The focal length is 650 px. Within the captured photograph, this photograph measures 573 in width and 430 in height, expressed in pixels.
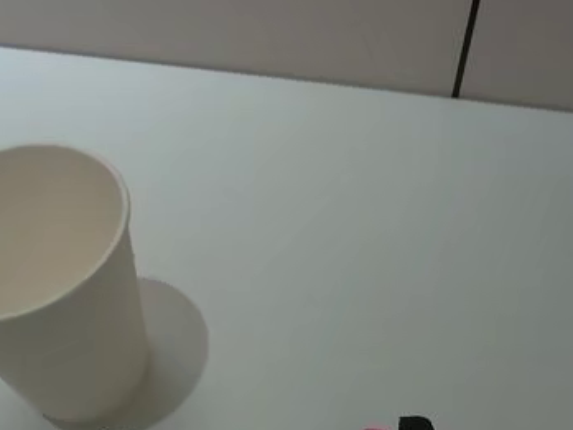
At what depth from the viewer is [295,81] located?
1.514ft

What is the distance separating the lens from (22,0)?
461mm

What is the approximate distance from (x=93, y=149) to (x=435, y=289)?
24.1cm

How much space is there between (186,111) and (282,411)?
22.9cm

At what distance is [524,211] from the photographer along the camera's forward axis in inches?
15.31

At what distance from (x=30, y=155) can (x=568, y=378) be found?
269 mm

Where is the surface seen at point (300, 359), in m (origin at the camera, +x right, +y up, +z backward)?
(0.007, -0.074, -0.326)

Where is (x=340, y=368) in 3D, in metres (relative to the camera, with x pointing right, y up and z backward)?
(0.027, -0.077, -0.324)

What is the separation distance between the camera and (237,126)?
0.44m

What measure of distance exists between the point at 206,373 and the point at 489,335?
0.479ft

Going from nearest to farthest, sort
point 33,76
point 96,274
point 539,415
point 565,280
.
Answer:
point 96,274
point 539,415
point 565,280
point 33,76

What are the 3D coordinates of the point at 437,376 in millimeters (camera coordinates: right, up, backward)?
(74, -80, -320)

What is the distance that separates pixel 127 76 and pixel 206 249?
172mm

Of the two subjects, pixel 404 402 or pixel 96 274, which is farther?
pixel 404 402

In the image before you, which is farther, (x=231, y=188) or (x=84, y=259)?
(x=231, y=188)

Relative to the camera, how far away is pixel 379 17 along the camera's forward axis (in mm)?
412

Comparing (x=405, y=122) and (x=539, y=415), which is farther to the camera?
(x=405, y=122)

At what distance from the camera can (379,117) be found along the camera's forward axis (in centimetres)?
44.1

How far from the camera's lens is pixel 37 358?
0.23 metres

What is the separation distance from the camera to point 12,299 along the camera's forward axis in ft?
0.93

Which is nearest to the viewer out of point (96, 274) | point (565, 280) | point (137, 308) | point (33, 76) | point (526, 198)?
point (96, 274)

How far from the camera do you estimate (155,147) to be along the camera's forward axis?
0.43 m

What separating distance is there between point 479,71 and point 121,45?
0.25 metres
